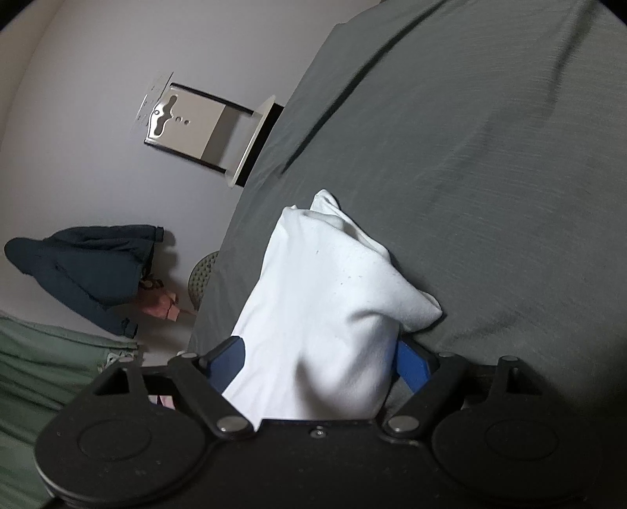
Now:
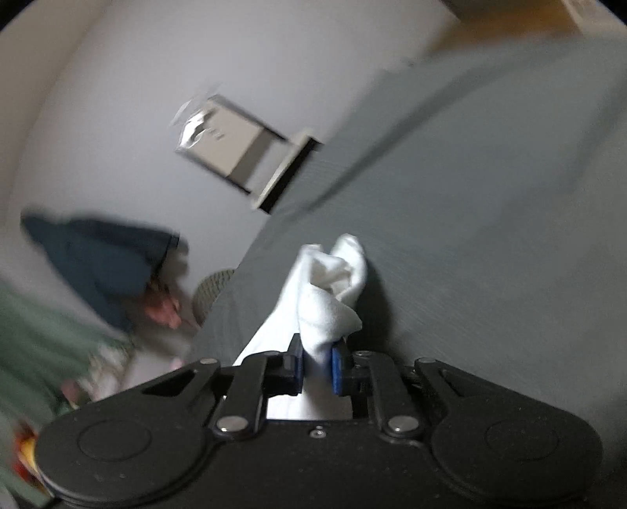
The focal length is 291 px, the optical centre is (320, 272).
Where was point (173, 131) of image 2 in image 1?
[138, 125]
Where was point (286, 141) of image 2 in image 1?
[253, 113]
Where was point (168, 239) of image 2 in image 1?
[153, 232]
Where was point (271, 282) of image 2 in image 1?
[253, 255]
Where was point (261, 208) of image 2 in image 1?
[237, 183]
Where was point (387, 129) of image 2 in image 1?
[347, 77]
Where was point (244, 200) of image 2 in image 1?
[220, 179]
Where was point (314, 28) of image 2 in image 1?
out of view
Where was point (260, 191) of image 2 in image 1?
[235, 167]
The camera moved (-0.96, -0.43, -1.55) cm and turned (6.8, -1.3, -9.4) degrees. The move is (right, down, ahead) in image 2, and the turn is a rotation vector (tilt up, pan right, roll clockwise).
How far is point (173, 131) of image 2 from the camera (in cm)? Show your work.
Same point in image 1: (138, 125)
Lens distortion: too large to triangulate
Depth ≈ 129.5 cm
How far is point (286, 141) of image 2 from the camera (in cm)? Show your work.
Same point in image 1: (253, 113)
Lens distortion: too large to triangulate
Depth ≈ 129.5 cm
